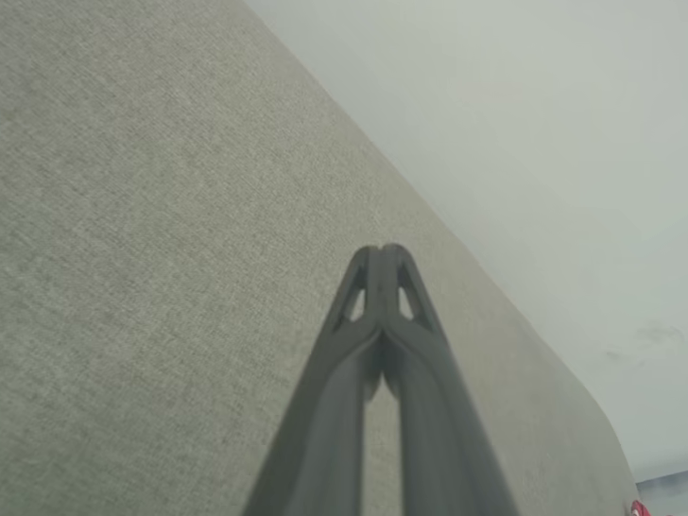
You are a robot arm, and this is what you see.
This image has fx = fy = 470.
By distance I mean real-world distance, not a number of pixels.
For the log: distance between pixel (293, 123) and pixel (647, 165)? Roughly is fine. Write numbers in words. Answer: five hundred forty-three millimetres
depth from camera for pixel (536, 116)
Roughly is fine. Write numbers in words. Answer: five hundred eighty-eight millimetres
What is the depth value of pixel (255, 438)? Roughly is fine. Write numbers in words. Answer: two hundred seven millimetres
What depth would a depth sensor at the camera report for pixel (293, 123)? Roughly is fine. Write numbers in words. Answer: three hundred twenty-six millimetres
